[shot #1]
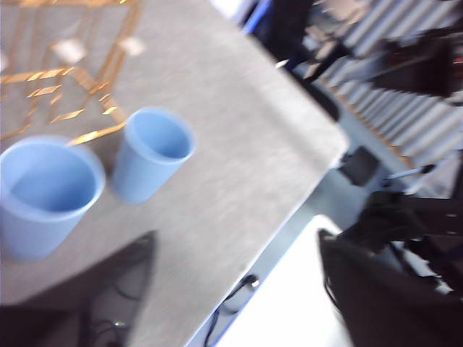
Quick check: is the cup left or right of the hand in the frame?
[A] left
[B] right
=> A
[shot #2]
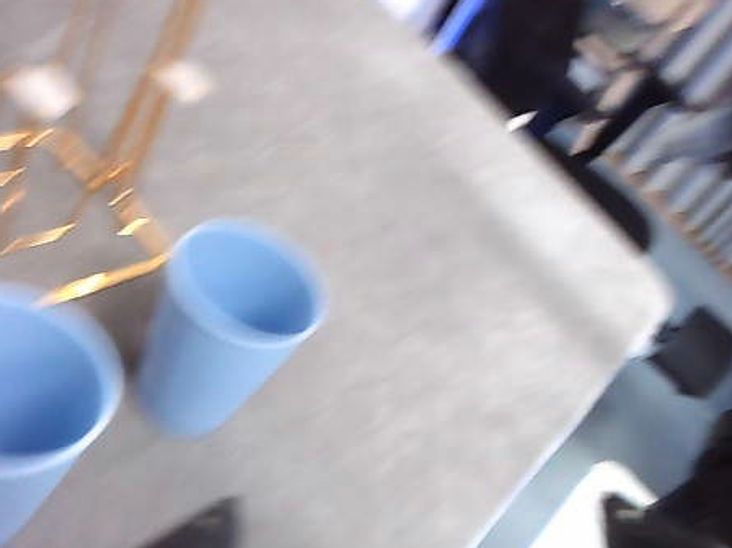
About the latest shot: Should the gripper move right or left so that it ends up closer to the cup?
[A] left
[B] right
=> A
